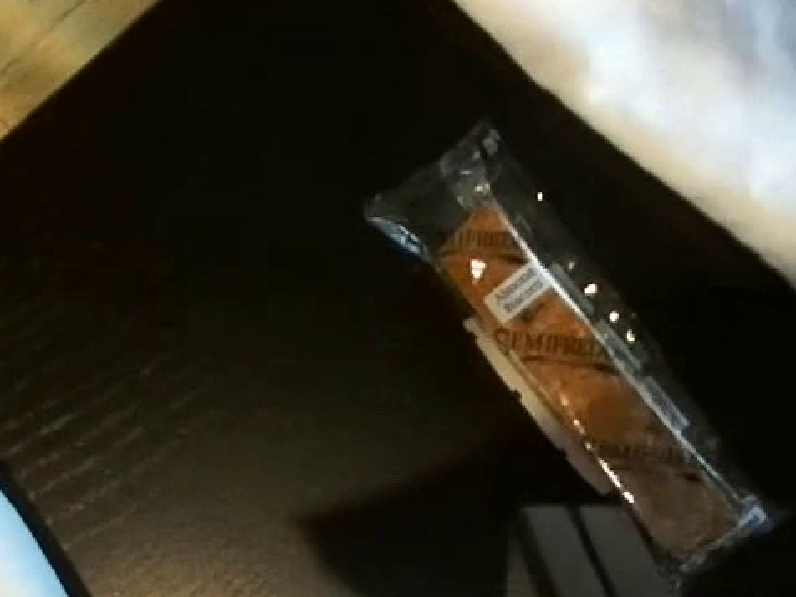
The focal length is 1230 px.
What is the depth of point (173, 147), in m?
0.41
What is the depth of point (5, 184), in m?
0.42
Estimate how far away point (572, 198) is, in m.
0.40
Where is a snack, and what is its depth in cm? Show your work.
Location: (567, 348)
Endpoints: (427, 169), (715, 552)
Apparent size = √((715 − 427)² + (552 − 169)²) = 479 px
Physical size ≈ 15.2 cm
Depth = focal length × physical size / apparent size = 1230 × 15.2 / 479 = 39.0 cm
